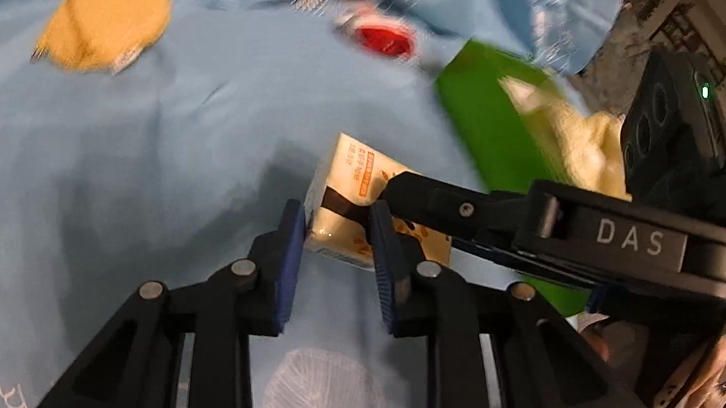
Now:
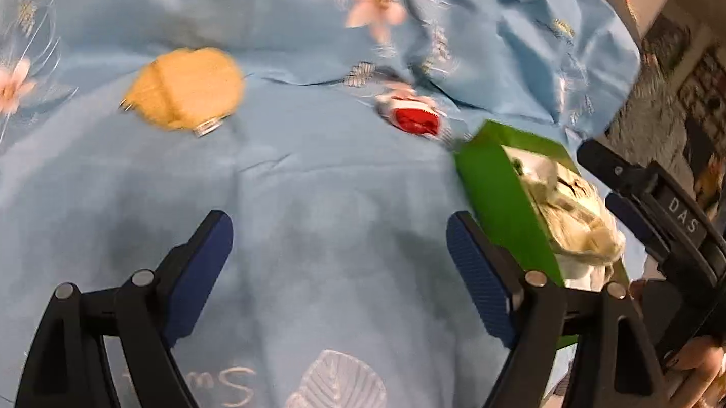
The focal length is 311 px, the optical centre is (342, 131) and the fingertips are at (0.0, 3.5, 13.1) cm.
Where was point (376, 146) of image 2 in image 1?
[337, 71]
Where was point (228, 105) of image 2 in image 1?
[150, 29]
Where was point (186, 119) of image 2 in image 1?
[99, 53]
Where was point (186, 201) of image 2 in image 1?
[94, 155]
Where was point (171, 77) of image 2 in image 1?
[85, 7]
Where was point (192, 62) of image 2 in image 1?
out of view
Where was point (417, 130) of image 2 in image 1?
[386, 51]
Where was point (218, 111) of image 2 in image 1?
[137, 37]
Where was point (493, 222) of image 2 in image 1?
[484, 156]
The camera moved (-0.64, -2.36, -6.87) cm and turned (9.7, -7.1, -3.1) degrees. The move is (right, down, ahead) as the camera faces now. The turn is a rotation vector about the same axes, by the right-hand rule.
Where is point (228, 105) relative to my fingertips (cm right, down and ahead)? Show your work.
Match in image 1: (150, 29)
Lens distortion: too large to triangulate
Depth ≈ 29.9 cm
Right of the camera ≈ -11.6 cm
Down from the camera ≈ -2.7 cm
From the fingertips = (right, down, depth) − fingertips = (-11.6, -2.7, 29.9) − (0.0, 3.5, 13.1) = (-11.6, -6.2, 16.8) cm
Would the fingertips close on that exact spot? no
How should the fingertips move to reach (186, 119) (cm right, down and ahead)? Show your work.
Match in image 1: (99, 53)
Lens distortion: too large to triangulate
Depth ≈ 27.1 cm
Right of the camera ≈ -15.0 cm
Down from the camera ≈ -1.2 cm
From the fingertips = (right, down, depth) − fingertips = (-15.0, -1.2, 27.1) − (0.0, 3.5, 13.1) = (-15.0, -4.7, 14.0) cm
Would the fingertips close on that exact spot? no
